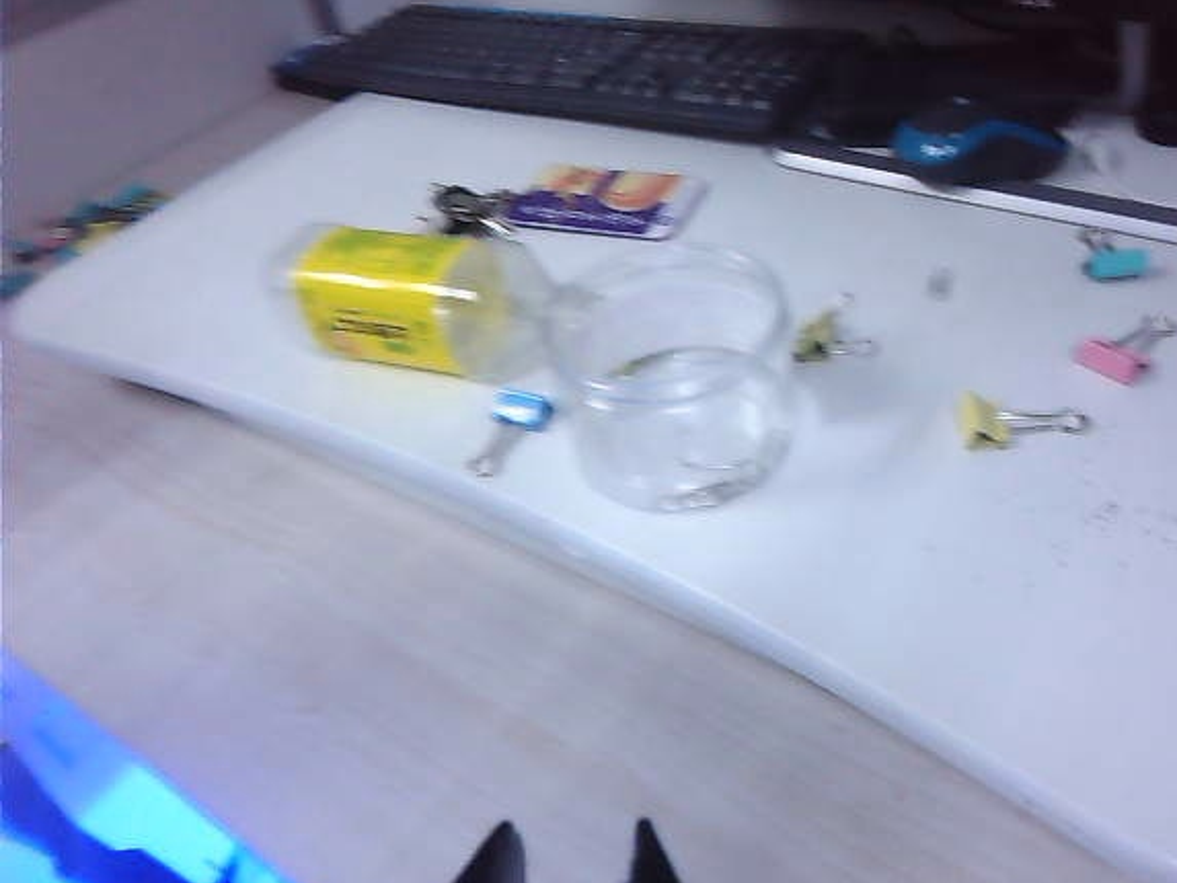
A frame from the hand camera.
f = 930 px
longest dimension the yellow-labelled bottle
Give it in cm.
12.5
what is distance of the yellow-labelled bottle to the camera
Give it in cm.
43.7
which of the white table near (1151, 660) and the lone blue clip does the camera see from farther away
lone blue clip
Do you know how wide the yellow-labelled bottle is? Give it in cm.
6.8
